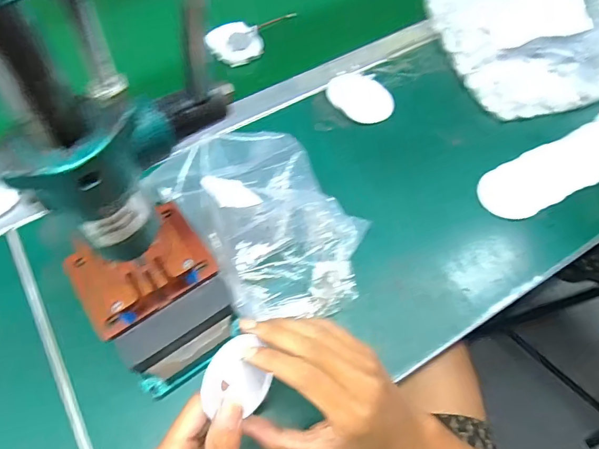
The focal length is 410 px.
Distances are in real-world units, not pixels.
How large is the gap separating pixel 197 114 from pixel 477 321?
35.1 cm

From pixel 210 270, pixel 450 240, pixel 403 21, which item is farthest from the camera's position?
pixel 403 21

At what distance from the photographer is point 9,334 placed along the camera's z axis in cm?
43.1

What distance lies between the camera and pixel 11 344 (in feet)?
1.409

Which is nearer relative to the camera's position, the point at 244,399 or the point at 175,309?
the point at 244,399

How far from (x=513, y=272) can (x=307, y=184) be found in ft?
0.786

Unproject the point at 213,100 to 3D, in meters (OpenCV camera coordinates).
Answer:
(-0.051, -0.073, 0.243)

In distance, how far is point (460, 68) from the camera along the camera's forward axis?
0.597m

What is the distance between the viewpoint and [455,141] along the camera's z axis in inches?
21.39

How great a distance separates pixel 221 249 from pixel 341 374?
0.535ft

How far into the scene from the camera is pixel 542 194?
19.77 inches

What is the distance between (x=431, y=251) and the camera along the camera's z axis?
475mm

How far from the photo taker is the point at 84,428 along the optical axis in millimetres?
353

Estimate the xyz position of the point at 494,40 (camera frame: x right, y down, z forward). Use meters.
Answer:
(0.262, -0.249, 0.585)

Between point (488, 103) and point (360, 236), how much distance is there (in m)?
0.276

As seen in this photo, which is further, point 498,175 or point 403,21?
point 403,21

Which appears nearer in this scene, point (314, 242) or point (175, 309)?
point (175, 309)

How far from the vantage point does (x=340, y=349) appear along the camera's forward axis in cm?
29.8

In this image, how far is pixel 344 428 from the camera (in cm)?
27.0

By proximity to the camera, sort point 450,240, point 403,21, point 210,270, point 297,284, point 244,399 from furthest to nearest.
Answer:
point 403,21 → point 450,240 → point 297,284 → point 210,270 → point 244,399

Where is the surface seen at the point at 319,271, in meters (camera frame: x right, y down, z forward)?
(0.020, 0.048, 0.421)

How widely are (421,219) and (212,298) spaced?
258 millimetres

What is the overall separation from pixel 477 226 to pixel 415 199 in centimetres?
7.3
